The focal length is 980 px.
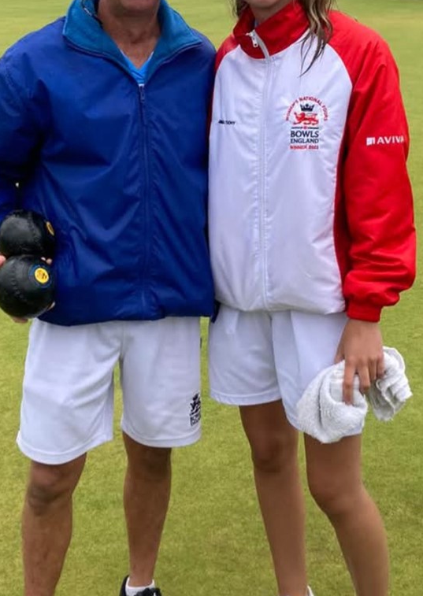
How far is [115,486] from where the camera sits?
148 inches

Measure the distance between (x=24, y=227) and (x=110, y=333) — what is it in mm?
381

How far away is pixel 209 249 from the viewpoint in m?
2.64

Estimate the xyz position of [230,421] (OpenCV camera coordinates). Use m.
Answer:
(0.08, 0.52, 4.22)

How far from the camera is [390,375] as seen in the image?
2509mm

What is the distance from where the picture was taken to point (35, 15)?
75.7 feet

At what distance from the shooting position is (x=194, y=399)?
110 inches

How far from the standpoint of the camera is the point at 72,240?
2.55 m

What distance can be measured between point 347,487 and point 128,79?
3.94 feet

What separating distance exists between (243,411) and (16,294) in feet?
2.46

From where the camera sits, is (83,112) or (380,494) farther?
(380,494)

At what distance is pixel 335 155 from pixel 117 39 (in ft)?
2.16

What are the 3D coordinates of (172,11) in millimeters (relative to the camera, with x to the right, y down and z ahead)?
(-110, -797, 2686)

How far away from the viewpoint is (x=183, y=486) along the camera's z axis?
3.73m

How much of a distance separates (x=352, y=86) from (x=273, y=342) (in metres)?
0.71

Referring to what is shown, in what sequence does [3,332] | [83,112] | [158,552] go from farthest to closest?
[3,332], [158,552], [83,112]

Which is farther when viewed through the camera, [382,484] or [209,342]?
[382,484]

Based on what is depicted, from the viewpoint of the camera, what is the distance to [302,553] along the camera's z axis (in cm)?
293

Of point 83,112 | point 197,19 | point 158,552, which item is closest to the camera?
point 83,112

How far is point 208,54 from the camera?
263 centimetres

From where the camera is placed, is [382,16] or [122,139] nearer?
[122,139]

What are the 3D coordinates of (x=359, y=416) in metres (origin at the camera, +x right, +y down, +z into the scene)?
(0.36, 0.29, 2.44)

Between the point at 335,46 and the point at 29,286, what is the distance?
95 centimetres
